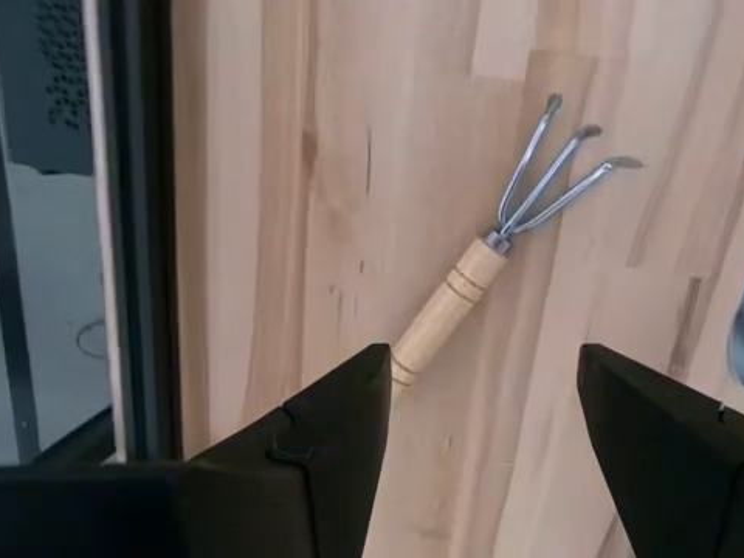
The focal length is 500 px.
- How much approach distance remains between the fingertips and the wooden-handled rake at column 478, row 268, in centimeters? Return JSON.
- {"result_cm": 10.5}
